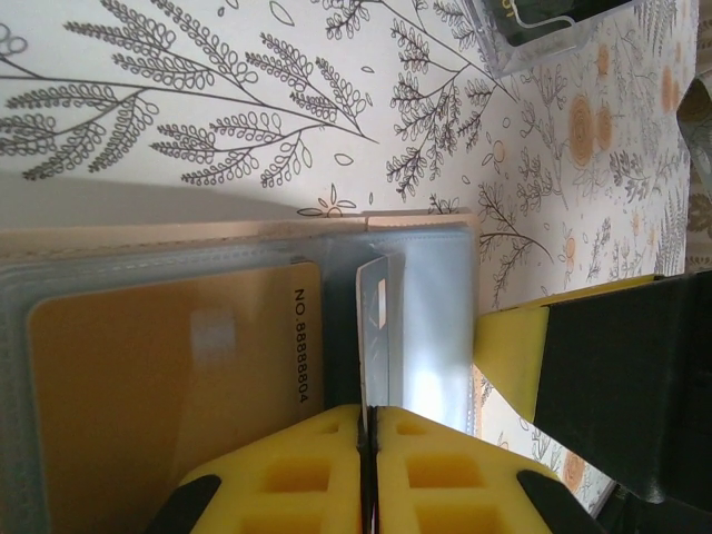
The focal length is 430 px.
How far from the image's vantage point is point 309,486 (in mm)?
70

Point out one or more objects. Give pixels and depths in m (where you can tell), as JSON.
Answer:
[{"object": "orange-tan credit card", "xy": [168, 389], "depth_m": 0.079}, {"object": "thin dark grey card", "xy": [373, 317]}]

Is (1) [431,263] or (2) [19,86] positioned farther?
(1) [431,263]

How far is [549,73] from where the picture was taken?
0.675 feet

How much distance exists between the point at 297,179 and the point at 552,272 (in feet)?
0.54

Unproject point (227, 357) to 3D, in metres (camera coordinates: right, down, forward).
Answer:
(-0.027, 0.018, 0.087)

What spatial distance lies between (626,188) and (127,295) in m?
0.34

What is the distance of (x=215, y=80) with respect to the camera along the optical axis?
0.09 m

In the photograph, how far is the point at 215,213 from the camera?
92 millimetres

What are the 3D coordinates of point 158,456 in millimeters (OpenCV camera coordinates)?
(-37, 35, 79)

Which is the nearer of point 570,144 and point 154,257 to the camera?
point 154,257

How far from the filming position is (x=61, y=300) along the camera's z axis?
0.221 ft

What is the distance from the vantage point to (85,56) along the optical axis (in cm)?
7.4

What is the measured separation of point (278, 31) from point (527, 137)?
0.13 m

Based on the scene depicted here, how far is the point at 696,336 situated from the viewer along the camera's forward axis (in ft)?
0.35

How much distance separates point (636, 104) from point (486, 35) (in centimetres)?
22.2

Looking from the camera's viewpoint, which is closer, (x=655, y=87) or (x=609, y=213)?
(x=609, y=213)

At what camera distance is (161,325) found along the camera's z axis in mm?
78
